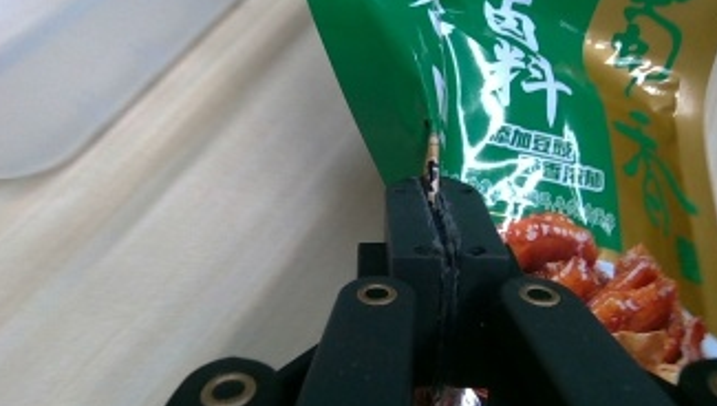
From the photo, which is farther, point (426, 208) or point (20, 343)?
point (20, 343)

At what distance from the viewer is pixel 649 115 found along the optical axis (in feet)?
0.513

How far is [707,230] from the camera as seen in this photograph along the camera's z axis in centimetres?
15.8

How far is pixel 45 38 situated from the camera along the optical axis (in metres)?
0.172

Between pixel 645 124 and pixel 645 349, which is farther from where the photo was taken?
pixel 645 124

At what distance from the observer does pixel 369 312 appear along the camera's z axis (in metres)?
0.068

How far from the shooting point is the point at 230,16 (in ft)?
0.618

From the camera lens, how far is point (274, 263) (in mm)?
145

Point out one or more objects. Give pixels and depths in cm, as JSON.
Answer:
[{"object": "packet", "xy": [534, 89], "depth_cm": 12.6}]

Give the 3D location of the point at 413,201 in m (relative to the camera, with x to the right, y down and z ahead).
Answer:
(0.011, 0.000, 0.095)

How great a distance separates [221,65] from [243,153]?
4.0 centimetres

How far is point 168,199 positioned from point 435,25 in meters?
0.095

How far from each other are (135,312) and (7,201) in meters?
0.053

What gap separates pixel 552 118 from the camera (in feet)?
0.412

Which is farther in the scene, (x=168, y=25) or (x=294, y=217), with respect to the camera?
(x=168, y=25)

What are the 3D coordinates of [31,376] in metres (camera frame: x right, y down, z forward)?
(-0.082, 0.044, 0.126)

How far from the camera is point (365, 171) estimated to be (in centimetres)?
16.3
